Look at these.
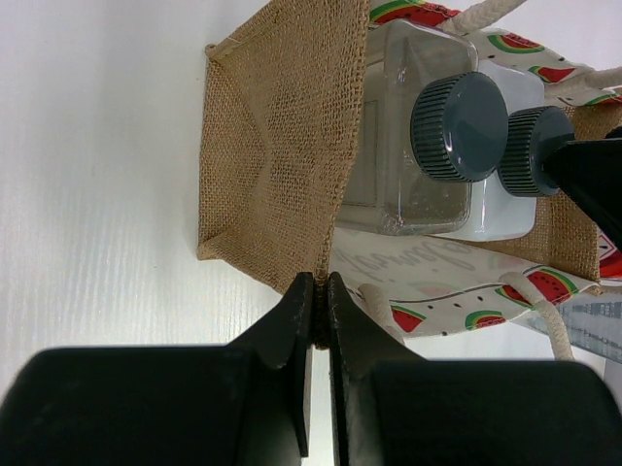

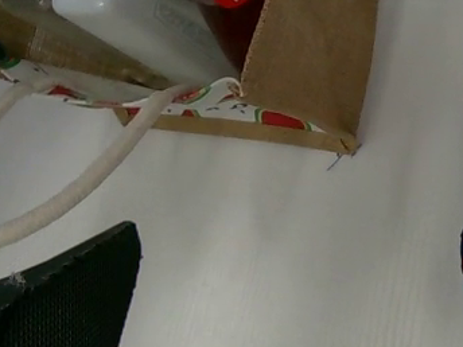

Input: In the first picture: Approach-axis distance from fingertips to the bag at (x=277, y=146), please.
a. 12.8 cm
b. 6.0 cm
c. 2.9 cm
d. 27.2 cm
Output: b
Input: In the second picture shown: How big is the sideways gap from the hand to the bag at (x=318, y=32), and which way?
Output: right 0.9 cm
